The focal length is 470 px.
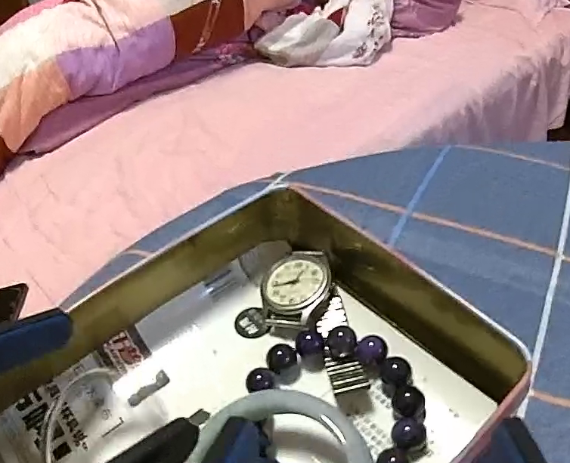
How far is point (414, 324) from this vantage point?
194 millimetres

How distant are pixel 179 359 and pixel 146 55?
0.757 m

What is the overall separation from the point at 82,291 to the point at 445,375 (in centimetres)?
21.6

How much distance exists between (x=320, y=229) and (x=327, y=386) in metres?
0.074

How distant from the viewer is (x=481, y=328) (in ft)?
0.515

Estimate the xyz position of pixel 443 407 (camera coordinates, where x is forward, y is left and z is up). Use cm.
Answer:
(16.8, -6.3, -7.0)

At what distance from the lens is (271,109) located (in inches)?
29.57

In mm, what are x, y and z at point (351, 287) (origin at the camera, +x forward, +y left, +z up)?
(223, -32, -27)

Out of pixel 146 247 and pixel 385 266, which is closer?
pixel 385 266

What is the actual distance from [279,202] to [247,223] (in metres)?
0.019

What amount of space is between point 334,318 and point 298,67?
777 millimetres

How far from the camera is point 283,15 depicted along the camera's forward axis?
0.928 metres

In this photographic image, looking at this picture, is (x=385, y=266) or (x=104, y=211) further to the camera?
(x=104, y=211)

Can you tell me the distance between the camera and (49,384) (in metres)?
0.188

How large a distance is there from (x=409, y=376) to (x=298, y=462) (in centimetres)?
5.7

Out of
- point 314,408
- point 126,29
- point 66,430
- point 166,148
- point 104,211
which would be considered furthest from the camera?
point 126,29

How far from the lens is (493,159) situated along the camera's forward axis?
0.293m

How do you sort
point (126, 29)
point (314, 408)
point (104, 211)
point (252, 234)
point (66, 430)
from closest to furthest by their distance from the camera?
1. point (314, 408)
2. point (66, 430)
3. point (252, 234)
4. point (104, 211)
5. point (126, 29)

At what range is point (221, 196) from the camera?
308 mm

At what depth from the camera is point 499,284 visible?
8.57 inches

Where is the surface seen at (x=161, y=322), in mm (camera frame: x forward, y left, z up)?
(216, 61, -42)

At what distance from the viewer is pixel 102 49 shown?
2.554 ft

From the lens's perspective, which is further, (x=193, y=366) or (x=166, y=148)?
(x=166, y=148)
